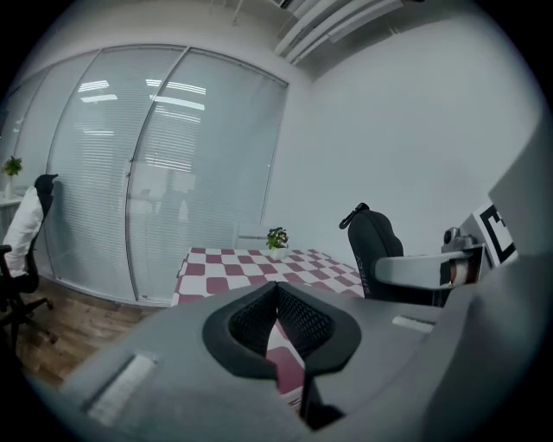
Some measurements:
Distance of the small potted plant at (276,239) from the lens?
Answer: Looks like 58.2 centimeters.
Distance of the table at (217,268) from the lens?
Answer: Looks like 42.1 centimeters.
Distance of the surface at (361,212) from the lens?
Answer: Looks like 15.9 centimeters.
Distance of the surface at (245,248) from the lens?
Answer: Looks like 103.0 centimeters.
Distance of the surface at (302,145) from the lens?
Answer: Looks like 107.5 centimeters.
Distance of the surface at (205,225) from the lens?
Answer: Looks like 92.0 centimeters.
